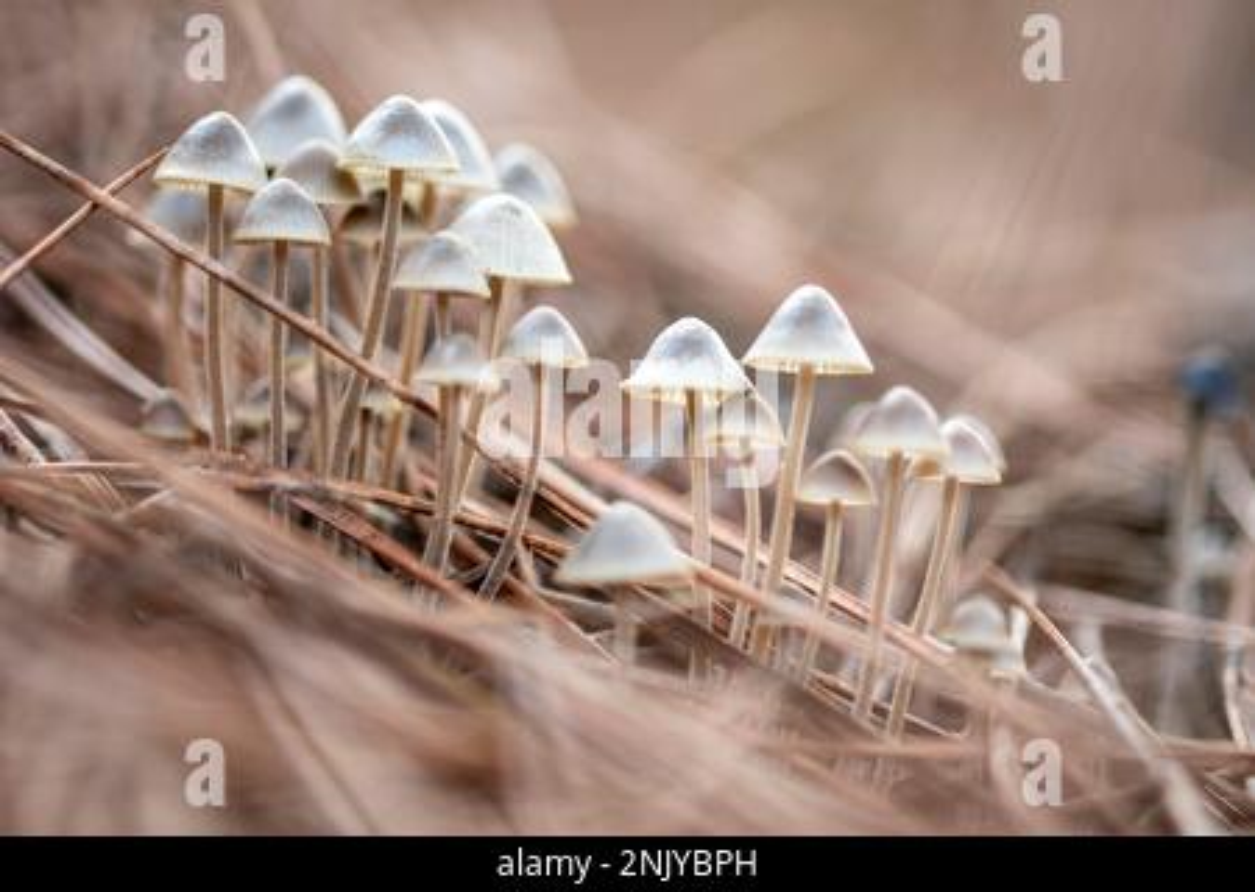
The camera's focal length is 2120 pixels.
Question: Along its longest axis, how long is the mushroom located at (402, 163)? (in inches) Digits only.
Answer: 1.4

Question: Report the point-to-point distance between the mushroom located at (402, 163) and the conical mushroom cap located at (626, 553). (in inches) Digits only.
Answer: 1.7

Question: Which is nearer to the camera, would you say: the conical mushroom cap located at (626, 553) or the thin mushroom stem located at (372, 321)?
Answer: conical mushroom cap

